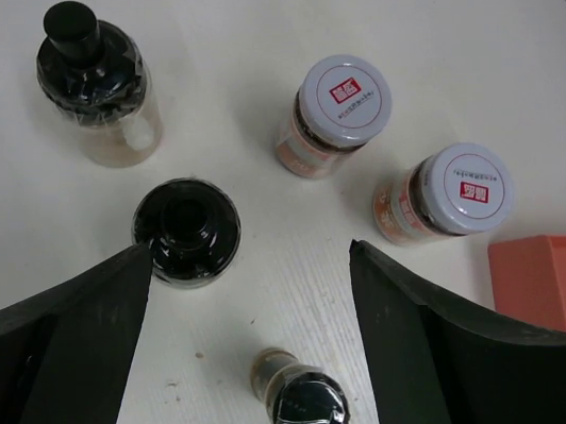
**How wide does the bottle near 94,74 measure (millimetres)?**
55 mm.

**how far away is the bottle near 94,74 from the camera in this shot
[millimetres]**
224 mm.

